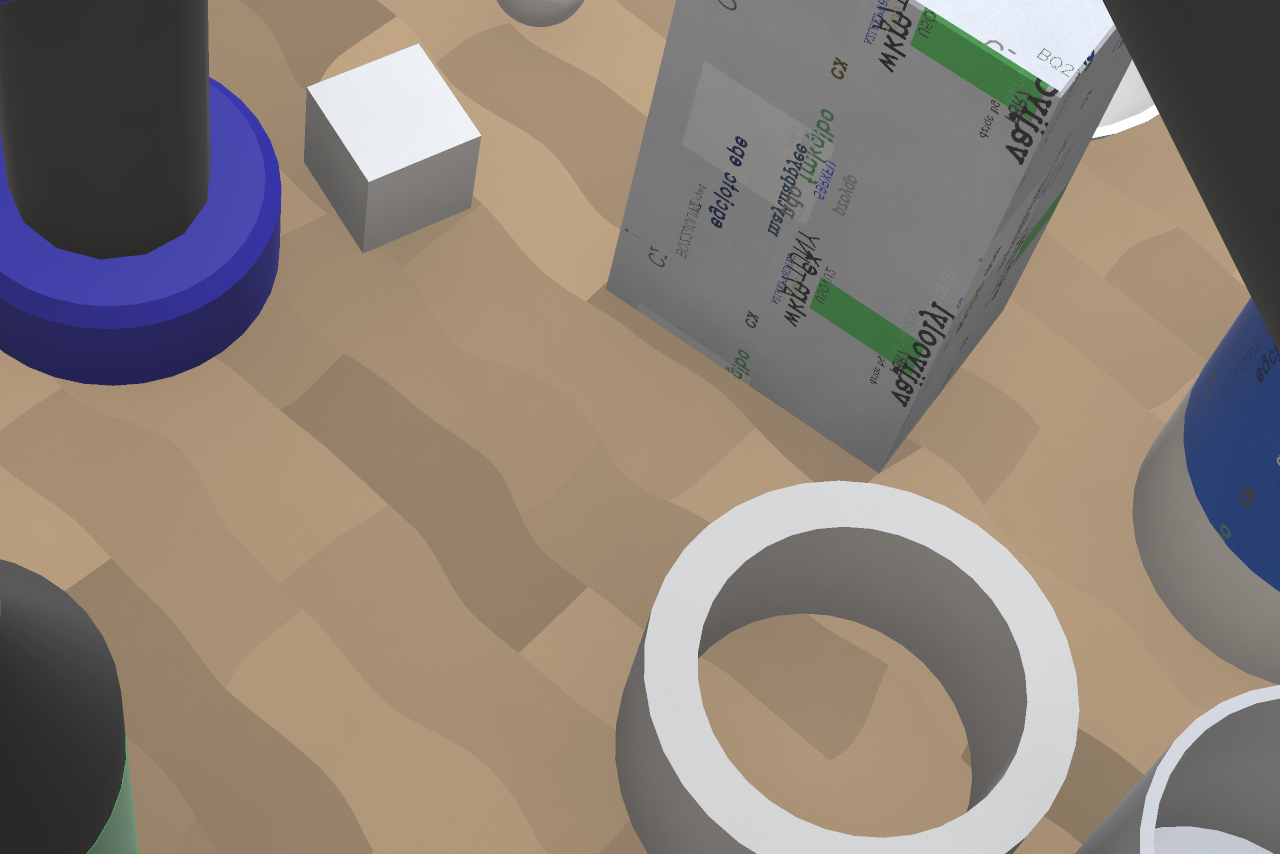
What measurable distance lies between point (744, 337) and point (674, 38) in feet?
0.321

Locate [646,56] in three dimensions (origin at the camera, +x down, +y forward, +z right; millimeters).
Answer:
(-105, 686, 2)

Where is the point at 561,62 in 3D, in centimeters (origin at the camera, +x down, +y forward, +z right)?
(-10.2, 68.1, -2.2)

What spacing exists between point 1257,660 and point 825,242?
0.512ft

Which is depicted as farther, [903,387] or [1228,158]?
[903,387]

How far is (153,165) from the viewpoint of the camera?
22.08 inches

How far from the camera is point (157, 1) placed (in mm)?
513

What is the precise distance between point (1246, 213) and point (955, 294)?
42.0 centimetres

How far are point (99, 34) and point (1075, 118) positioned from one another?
0.212m

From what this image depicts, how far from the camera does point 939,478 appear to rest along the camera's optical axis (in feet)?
2.072

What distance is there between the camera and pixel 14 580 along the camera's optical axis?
16.60 inches

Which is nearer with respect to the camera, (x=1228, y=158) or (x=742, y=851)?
(x=1228, y=158)

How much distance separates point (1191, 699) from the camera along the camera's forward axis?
61.0 centimetres

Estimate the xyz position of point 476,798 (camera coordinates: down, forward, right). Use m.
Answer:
(0.087, 0.570, -0.038)

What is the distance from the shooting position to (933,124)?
0.519 metres

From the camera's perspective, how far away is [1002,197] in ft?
1.714

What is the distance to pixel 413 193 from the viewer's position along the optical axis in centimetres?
62.9

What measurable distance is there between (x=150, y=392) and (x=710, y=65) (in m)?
0.169

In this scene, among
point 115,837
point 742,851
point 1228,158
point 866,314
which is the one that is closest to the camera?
point 1228,158

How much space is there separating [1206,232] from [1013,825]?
0.725 ft

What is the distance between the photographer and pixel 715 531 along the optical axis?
560 mm

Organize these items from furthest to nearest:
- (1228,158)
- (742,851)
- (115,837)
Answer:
(742,851) → (115,837) → (1228,158)
